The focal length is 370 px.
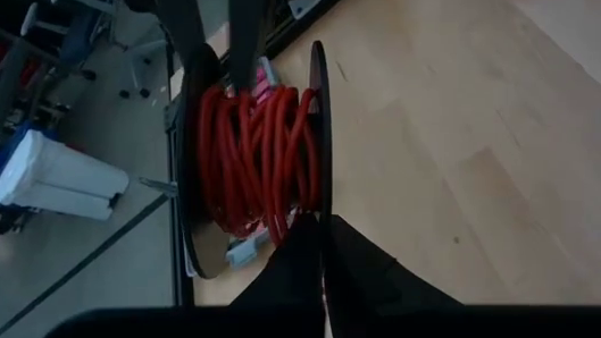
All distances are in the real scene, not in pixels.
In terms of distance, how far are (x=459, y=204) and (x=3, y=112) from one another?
3.645 metres

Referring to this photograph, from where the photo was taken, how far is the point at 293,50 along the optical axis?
0.523 meters

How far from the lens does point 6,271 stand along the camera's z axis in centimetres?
342.3

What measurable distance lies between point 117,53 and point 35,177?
188.7 cm

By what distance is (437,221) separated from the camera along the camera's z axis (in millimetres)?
315

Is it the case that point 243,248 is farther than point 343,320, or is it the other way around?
point 243,248

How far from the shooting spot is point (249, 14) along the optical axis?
0.388 ft

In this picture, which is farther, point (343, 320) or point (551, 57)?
point (551, 57)

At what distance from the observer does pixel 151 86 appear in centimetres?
277.2

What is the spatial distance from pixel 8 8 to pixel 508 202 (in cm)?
386.7

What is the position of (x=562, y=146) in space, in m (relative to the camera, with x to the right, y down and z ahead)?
(0.197, -0.017, 0.276)

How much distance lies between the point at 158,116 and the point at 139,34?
1104mm

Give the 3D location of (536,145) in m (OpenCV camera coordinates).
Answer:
(0.184, -0.018, 0.287)

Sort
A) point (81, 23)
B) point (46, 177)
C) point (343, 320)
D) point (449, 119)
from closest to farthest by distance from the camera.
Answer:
1. point (343, 320)
2. point (449, 119)
3. point (46, 177)
4. point (81, 23)

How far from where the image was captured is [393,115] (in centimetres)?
38.1

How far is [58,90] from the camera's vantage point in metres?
3.787

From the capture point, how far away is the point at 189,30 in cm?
13.1
